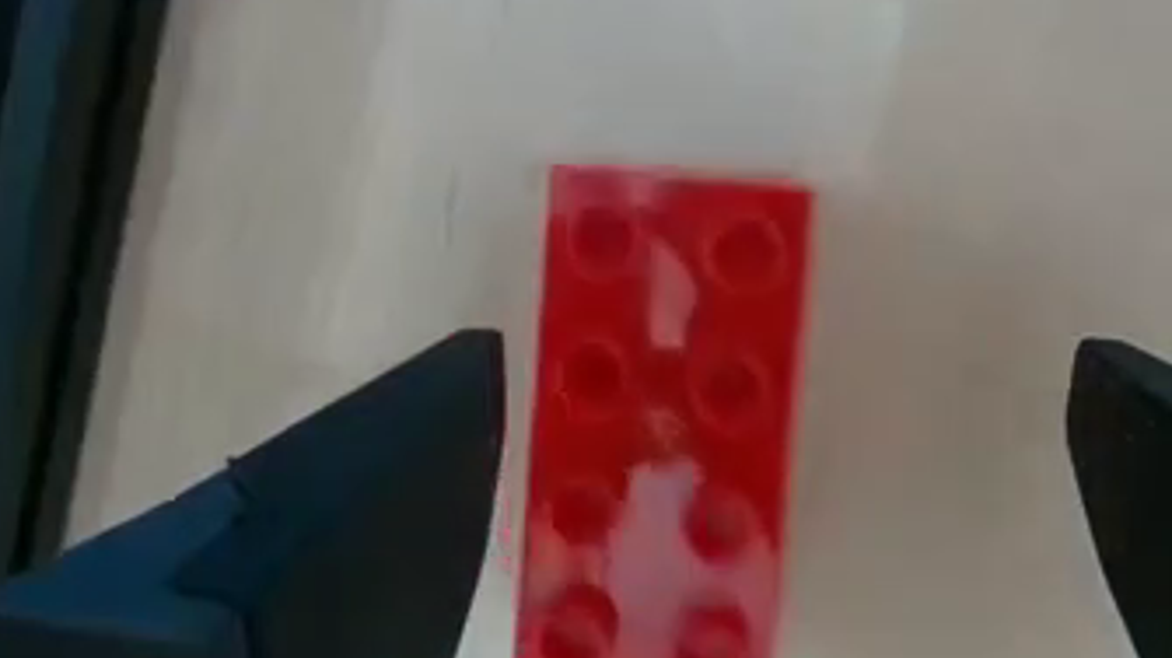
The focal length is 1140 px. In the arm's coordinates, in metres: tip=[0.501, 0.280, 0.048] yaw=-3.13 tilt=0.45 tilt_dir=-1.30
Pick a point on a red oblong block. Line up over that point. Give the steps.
Red oblong block: pixel (676, 435)
Going straight down, the gripper lands at: (801, 372)
Error right in the picture: about -0.014 m
Error up in the picture: about -0.008 m
Picture right, in the arm's axes = (cos(yaw), sin(yaw)) = (cos(-3.13), sin(-3.13)) = (-1.000, -0.012)
Picture up, in the arm's axes = (-sin(yaw), cos(yaw)) = (0.012, -1.000)
Move = error right * picture right + error up * picture up = -0.014 * (-1.000, -0.012) + (-0.008) * (0.012, -1.000) = (0.014, 0.008) m
Target = tip + move = (0.501, 0.280) + (0.014, 0.008) = (0.515, 0.288) m
Distance to move = sqrt(0.014^2 + 0.008^2) = 0.016 m
Lined up already (within 0.02 m)? 0.016 < 0.02, so yes
